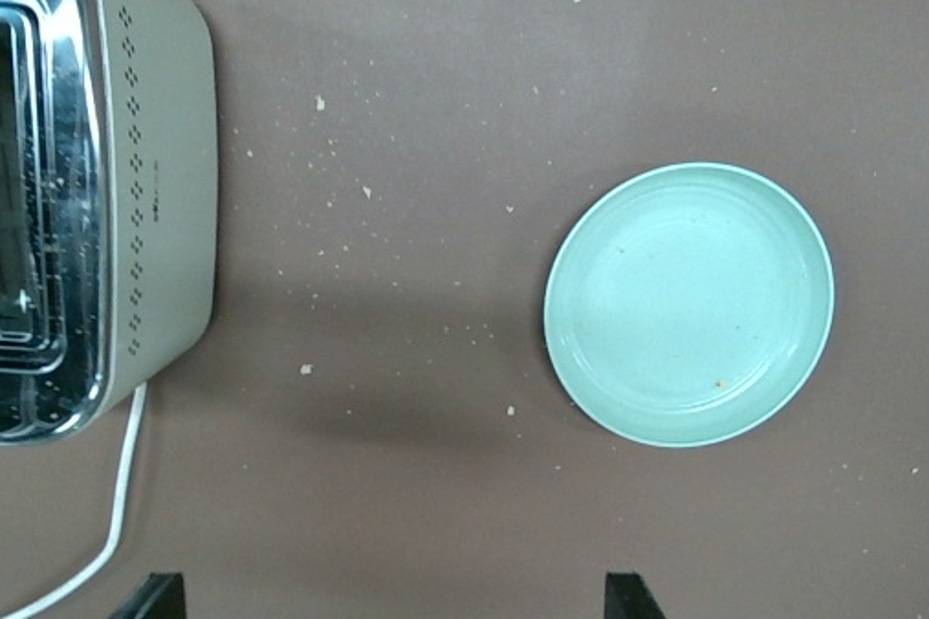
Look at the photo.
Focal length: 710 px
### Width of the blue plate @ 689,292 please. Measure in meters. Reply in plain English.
About 0.198 metres.

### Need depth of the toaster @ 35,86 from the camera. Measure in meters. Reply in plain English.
Looks like 0.295 metres.

